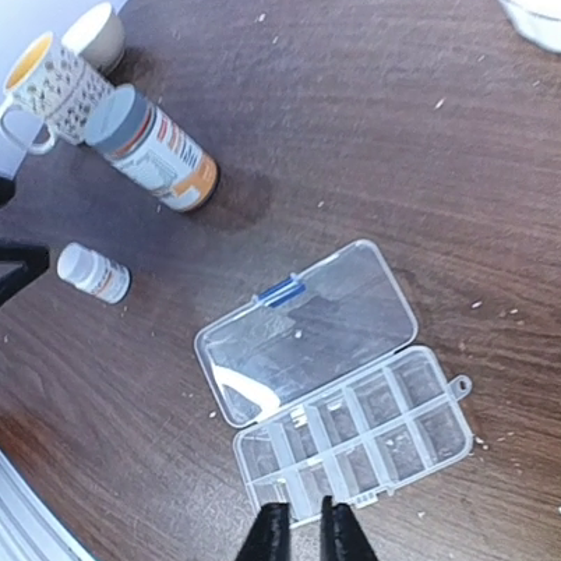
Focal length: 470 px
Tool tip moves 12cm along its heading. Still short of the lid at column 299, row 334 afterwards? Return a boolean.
True
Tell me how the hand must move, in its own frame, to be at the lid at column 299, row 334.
Left: 0.1cm, then down: 6.7cm, then forward: 18.8cm
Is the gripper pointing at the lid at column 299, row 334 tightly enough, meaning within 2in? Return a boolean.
False
